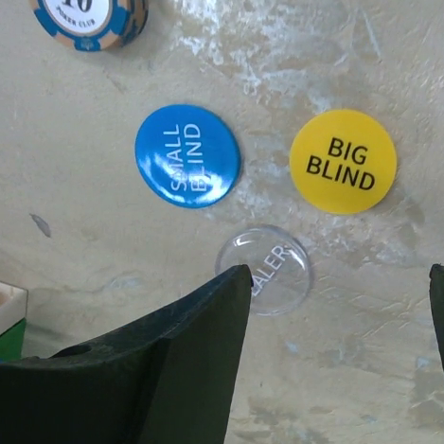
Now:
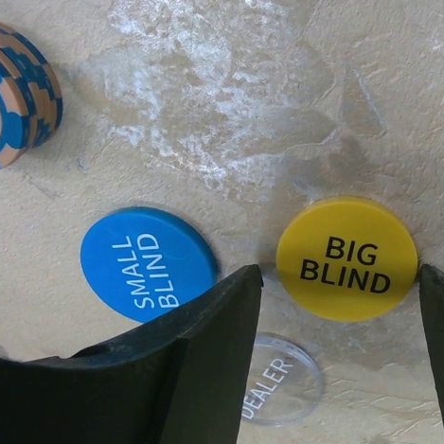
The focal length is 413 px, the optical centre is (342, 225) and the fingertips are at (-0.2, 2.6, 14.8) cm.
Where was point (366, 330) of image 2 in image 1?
[352, 229]
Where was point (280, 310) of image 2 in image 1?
[286, 204]
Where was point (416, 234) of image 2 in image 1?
[397, 145]
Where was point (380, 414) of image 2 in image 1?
[355, 312]
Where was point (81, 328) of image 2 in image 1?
[119, 211]
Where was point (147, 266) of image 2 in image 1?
[187, 152]
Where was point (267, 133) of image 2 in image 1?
[295, 53]
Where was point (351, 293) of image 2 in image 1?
[344, 188]
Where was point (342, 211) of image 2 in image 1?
[344, 118]
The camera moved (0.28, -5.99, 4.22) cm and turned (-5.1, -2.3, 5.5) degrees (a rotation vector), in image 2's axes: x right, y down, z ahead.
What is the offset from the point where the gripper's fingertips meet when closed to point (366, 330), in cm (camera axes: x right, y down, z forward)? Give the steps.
In image 1: (352, 229)
Lens distortion: small
Corrected for the turn = (352, 229) rotated by (5.1, 2.3, -5.5) degrees = (367, 190)
Parallax in y = 190 - 330 = -140 px
Pixels from centre = 190 - 225 = -35 px
Depth = (focal length * move down - pixels from centre * move ahead) / parallax = (413 * (-5.99) - (-35) * 4.22) / (-140) = (-2473.87 - (-147.7)) / (-140) = -2326.17 / (-140) = 16.6 cm
Right of the camera = (x - centre x) * depth / focal length = (366 - 342) * 16.6 / 413 = 1.0 cm
Down from the camera = (y - centre y) * depth / focal length = (330 - 225) * 16.6 / 413 = 4.2 cm
From the fingertips = (right, down, depth) - fingertips = (1.0, 4.2, 16.6) - (-0.2, 2.6, 14.8) = (1.2, 1.6, 1.8) cm
Between the fingers? no
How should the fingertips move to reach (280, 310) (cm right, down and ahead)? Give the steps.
In image 1: (286, 204)
Lens distortion: small
Corrected for the turn = (286, 204) rotated by (5.1, 2.3, -5.5) degrees = (299, 172)
Parallax in y = 172 - 310 = -138 px
Pixels from centre = 172 - 225 = -53 px
Depth = (focal length * move down - pixels from centre * move ahead) / parallax = (413 * (-5.99) - (-53) * 4.22) / (-138) = (-2473.87 - (-223.66)) / (-138) = -2250.21 / (-138) = 16.3 cm
Right of the camera = (x - centre x) * depth / focal length = (280 - 342) * 16.3 / 413 = -2.4 cm
Down from the camera = (y - centre y) * depth / focal length = (310 - 225) * 16.3 / 413 = 3.4 cm
From the fingertips = (right, down, depth) - fingertips = (-2.4, 3.4, 16.3) - (-0.2, 2.6, 14.8) = (-2.2, 0.8, 1.5) cm
Between the fingers? maybe
